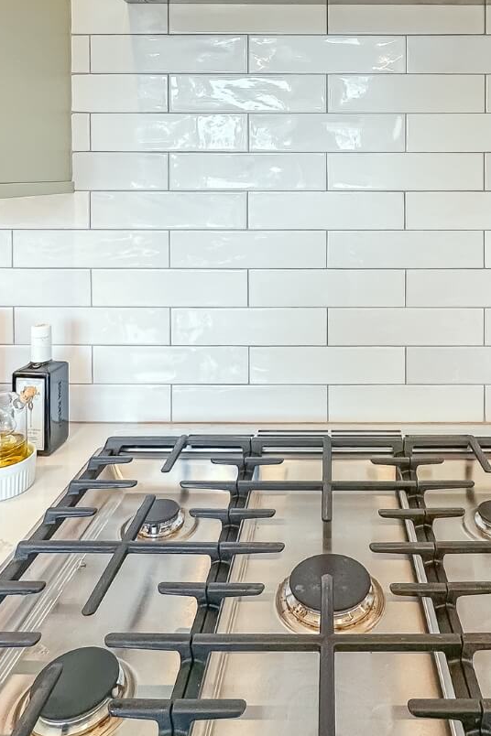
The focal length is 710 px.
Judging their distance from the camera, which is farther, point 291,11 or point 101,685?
point 291,11

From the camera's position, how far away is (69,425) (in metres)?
1.46

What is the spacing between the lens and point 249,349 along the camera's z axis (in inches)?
55.8

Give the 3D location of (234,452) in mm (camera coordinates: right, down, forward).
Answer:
(-15, 142, 1296)

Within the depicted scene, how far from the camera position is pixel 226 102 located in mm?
1309

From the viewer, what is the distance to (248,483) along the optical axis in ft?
3.84

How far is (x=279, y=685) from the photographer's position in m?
0.83

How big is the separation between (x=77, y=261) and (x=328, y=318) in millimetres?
506

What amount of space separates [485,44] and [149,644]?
1141 millimetres

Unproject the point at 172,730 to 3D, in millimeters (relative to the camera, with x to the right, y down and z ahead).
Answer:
(-64, 332, 734)

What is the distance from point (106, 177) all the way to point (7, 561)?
710 mm

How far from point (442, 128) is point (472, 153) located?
75 mm

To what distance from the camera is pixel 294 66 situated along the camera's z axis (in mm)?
1279

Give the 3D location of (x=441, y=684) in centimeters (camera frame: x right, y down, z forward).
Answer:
(21, 33, 81)

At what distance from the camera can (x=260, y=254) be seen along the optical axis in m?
1.37

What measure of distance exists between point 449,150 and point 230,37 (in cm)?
48

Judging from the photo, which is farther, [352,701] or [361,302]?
[361,302]

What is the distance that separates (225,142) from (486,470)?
29.9 inches

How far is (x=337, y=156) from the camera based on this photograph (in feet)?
4.30

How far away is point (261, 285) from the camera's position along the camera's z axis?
139cm

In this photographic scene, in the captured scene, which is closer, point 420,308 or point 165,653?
point 165,653
